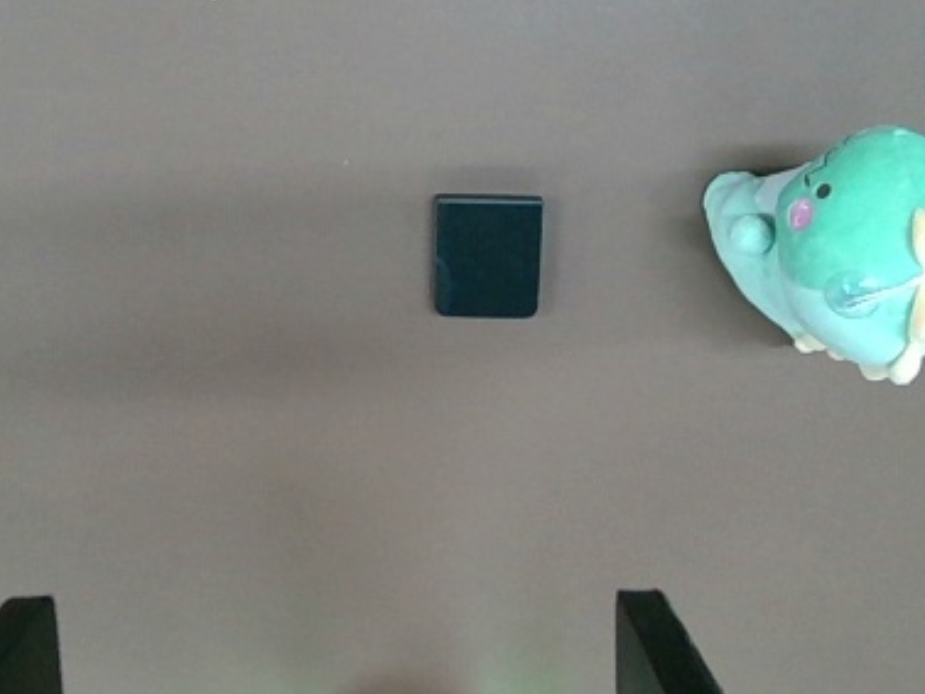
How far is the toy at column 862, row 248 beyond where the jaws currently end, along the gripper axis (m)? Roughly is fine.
About 0.31 meters.
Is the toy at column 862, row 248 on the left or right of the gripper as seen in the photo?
right
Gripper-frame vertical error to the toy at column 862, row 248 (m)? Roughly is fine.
0.03 meters up.
